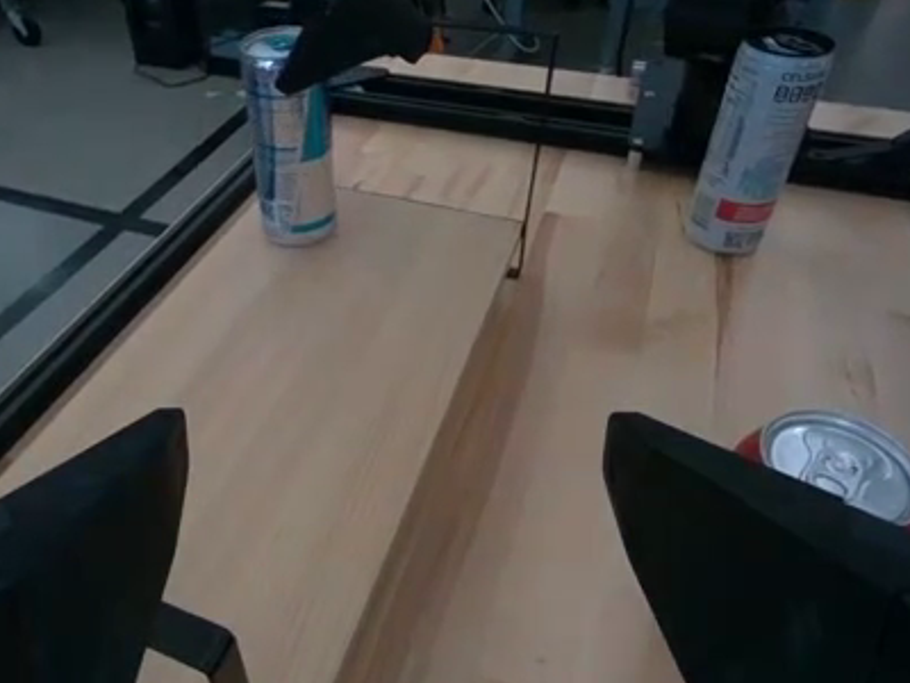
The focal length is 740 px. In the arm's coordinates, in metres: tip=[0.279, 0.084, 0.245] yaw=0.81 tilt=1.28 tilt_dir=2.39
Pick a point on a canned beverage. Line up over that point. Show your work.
Canned beverage: at (822, 445)
Where the gripper would land: below the picture
Error right in the picture ≈ 0.162 m
Error up in the picture ≈ 0.116 m
Picture right, in the arm's axes = (cos(yaw), sin(yaw)) = (cos(0.81), sin(0.81)) = (0.689, 0.724)
Picture up, in the arm's axes = (-sin(yaw), cos(yaw)) = (-0.724, 0.689)
Move = error right · picture right + error up · picture up = 0.162 · (0.689, 0.724) + 0.116 · (-0.724, 0.689) = (0.028, 0.197) m
Target = tip + move = (0.279, 0.084) + (0.028, 0.197) = (0.307, 0.281) m
Distance to move = √(0.028² + 0.197²) = 0.199 m
Lined up already (within 0.02 m)? 0.199 ≥ 0.02, so no
